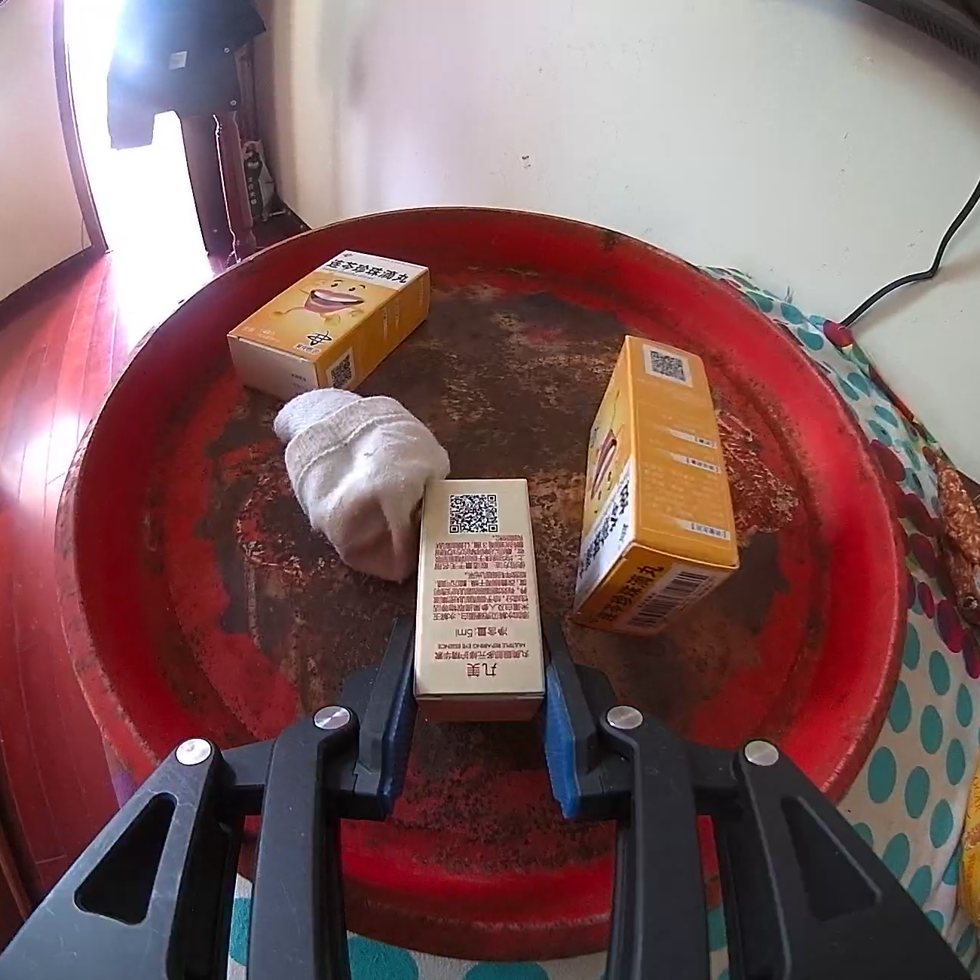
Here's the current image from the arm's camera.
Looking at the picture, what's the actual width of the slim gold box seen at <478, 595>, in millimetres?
About 29 mm
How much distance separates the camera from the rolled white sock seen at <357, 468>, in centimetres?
About 12.1 cm
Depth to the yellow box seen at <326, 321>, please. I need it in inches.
About 6.6 in
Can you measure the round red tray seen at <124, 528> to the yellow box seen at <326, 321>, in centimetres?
About 11.0 cm
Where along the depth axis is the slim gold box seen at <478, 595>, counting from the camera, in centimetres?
About 10.8 cm
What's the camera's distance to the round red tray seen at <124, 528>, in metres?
About 0.127 m
